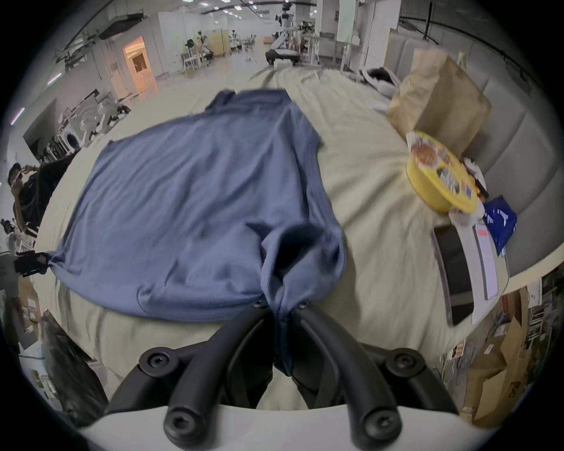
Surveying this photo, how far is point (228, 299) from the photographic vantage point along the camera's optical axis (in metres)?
0.146

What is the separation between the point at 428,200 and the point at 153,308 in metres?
0.436

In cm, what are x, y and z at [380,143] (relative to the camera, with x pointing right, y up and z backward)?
(21.0, 17.6, -28.8)

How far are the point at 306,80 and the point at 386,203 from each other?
56.7 cm

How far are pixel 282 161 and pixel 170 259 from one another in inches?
8.32

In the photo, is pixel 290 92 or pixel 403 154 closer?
pixel 403 154

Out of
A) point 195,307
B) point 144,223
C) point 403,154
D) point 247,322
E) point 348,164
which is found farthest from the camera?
point 403,154

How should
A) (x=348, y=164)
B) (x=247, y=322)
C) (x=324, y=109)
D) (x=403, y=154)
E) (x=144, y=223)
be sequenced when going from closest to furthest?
(x=247, y=322)
(x=144, y=223)
(x=348, y=164)
(x=403, y=154)
(x=324, y=109)

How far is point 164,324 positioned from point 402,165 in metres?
0.464

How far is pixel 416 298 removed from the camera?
16.0 cm

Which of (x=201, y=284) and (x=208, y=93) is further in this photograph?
(x=208, y=93)

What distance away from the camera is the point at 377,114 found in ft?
1.154

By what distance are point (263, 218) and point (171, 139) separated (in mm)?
312

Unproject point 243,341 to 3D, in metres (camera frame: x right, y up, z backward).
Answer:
(-0.017, -0.051, -0.061)

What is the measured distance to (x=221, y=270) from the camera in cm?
16.3

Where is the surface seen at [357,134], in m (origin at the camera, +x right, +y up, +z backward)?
(0.158, 0.191, -0.295)

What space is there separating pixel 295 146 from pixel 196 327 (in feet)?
0.972

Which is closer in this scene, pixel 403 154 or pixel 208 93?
pixel 403 154

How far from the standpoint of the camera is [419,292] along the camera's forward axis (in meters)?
0.163

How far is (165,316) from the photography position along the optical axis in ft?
0.480

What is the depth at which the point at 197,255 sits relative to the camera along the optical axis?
18.3cm

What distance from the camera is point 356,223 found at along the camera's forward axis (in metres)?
0.206

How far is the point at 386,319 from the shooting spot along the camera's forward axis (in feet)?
0.499
